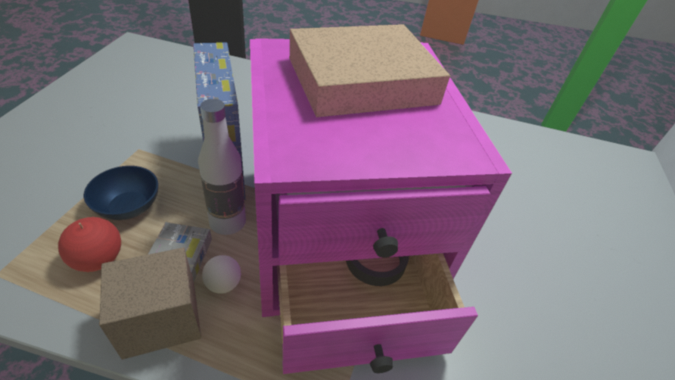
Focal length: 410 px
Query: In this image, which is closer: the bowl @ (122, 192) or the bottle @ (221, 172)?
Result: The bottle
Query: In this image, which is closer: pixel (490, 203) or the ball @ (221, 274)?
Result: Pixel (490, 203)
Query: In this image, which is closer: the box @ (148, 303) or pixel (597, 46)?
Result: The box @ (148, 303)
